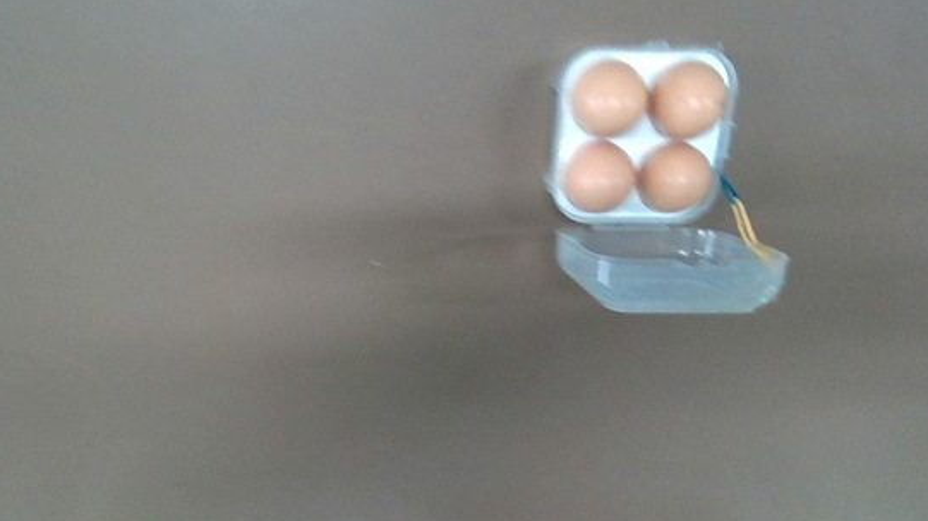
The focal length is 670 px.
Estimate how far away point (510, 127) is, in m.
0.416
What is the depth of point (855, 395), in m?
0.496
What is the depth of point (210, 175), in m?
0.424
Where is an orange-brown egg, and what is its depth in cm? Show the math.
Location: (678, 175)
Edges: (651, 156), (698, 203)
Size in pixels = √((698 − 651)² + (203 − 156)²) = 66 px
Physical size ≈ 3.8 cm
Depth = focal length × physical size ÷ size in pixels = 670 × 3.8 ÷ 66 = 38.6 cm
